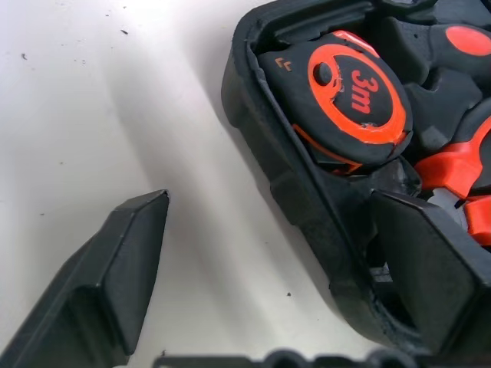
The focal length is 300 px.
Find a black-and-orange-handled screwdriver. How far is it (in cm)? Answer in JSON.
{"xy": [341, 99], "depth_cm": 10.3}
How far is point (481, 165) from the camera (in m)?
0.117
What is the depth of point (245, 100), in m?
0.097
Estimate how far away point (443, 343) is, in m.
0.067
